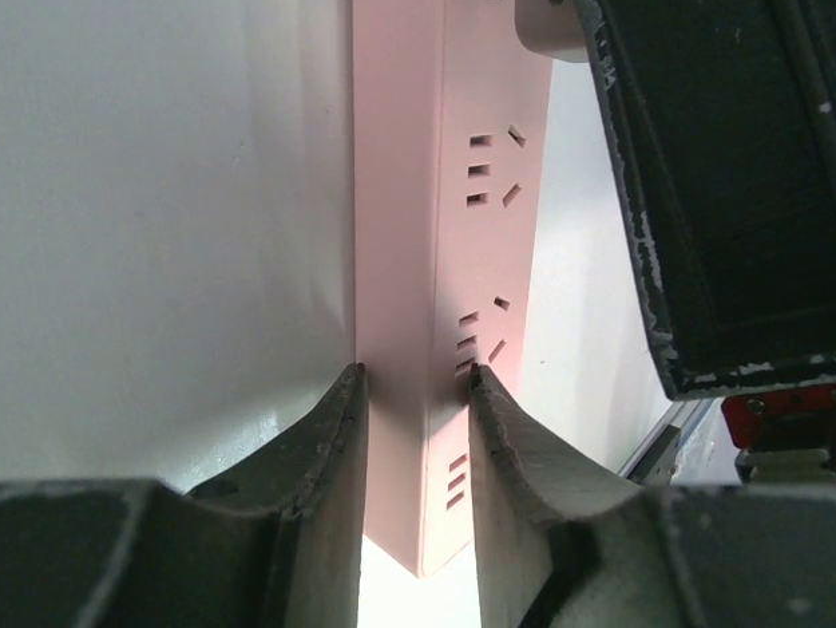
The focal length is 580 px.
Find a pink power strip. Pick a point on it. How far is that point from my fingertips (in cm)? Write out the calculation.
Where the fingertips would meet: at (419, 377), depth ≈ 14.9 cm
Pink power strip: at (452, 85), depth ≈ 11.4 cm
Ahead = object depth - fingertip depth = 11.4 - 14.9 = -3.5 cm
Right of the fingertips ≈ 0.7 cm
Down from the fingertips ≈ -6.2 cm
Total distance = sqrt(ahead^2 + right^2 + down^2) = sqrt((-3.5)^2 + 0.7^2 + (-6.2)^2) = 7.2 cm
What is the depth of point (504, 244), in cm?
14.4
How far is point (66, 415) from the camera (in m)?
0.098
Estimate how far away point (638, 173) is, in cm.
7.9
